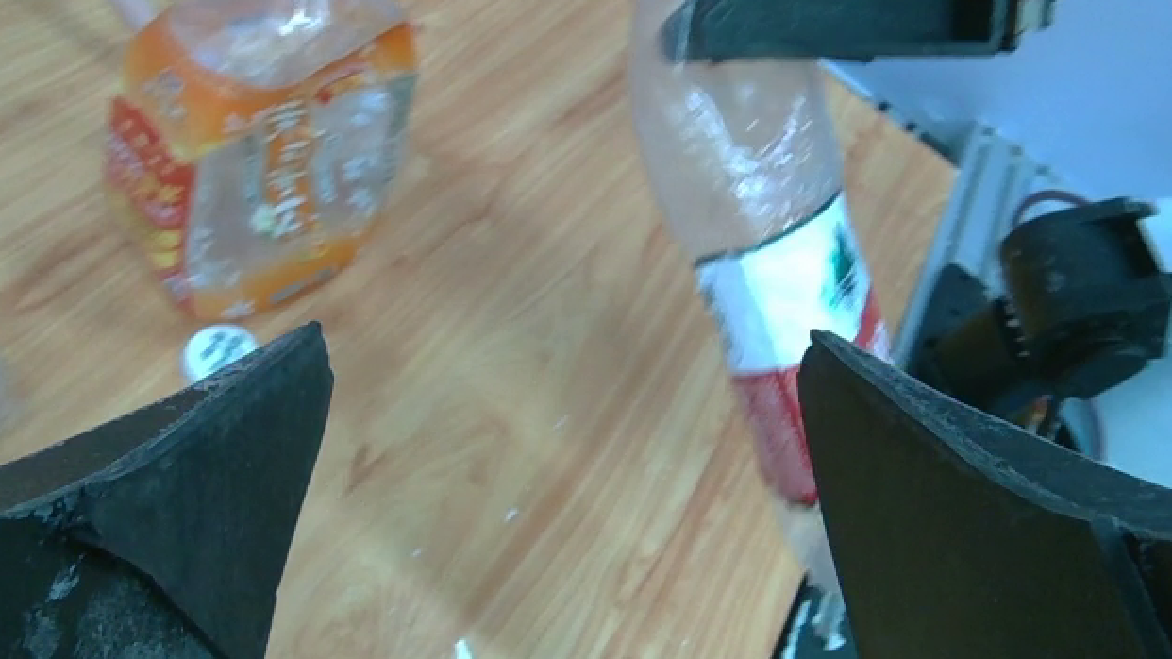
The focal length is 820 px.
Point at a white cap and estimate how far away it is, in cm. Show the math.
Position in the image: (208, 342)
Opposite edges: (184, 364), (245, 331)
Span in the image = sqrt((245 - 184)^2 + (364 - 331)^2) = 69 px
Physical span: about 2.8 cm
Distance from the camera = focal length * physical span / span in the image = 820 * 2.8 / 69 = 33.3 cm
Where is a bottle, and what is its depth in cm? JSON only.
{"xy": [270, 68], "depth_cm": 27.5}
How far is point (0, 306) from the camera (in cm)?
33.9
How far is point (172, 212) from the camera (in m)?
0.293
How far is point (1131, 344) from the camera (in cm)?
40.7
